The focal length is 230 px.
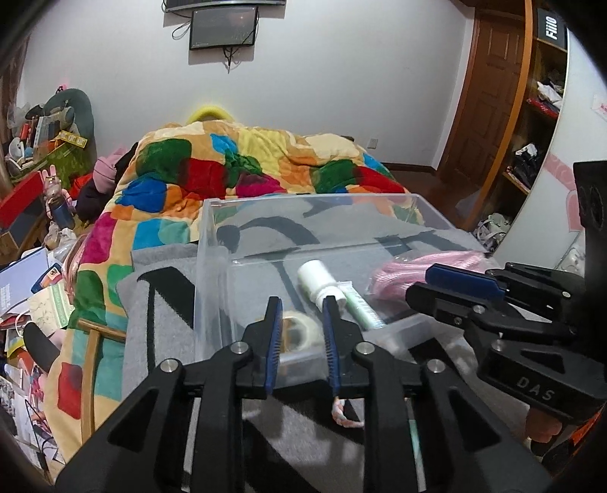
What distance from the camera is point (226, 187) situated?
616 millimetres

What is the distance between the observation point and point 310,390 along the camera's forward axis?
0.502ft

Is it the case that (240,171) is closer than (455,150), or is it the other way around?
(240,171)

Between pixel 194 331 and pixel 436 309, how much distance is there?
0.13 metres

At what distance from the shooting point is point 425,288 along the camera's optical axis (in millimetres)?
120

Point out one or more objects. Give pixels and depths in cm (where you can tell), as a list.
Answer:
- small white bottle [317,279]: 20.8 cm
- clear plastic box [213,266]
- green-and-white tube [360,307]: 20.0 cm

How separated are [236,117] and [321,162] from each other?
1.01 metres

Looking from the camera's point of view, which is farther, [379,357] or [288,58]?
[288,58]

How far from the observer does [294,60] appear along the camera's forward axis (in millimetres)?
1180

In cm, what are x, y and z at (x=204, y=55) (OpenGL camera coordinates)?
(-61.0, 116.9, -98.1)

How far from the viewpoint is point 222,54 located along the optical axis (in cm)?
101.5

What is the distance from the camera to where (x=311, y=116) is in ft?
5.01

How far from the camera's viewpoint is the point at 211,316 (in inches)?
4.86

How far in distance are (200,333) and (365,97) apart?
190.9 cm

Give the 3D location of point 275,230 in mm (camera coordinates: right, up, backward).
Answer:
(-29, 16, -242)

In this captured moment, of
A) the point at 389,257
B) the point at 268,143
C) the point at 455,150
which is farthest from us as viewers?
the point at 455,150

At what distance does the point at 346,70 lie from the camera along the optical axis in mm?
1310

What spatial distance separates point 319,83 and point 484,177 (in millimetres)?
1581
